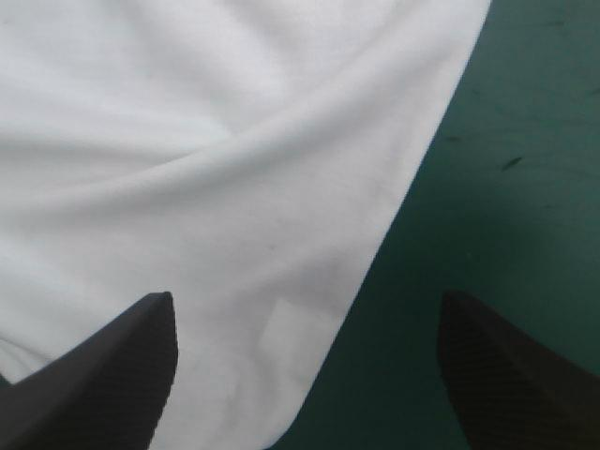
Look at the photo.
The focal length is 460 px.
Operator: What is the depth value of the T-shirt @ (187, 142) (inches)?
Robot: 6.3 in
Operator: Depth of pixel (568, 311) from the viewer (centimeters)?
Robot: 14.6 cm
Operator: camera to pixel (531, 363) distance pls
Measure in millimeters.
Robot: 84 mm
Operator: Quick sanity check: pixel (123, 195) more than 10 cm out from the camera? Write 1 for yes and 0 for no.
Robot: 1
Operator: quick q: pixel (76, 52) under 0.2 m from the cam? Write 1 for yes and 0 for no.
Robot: 1
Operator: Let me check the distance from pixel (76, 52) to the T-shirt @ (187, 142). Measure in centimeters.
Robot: 5.0 cm
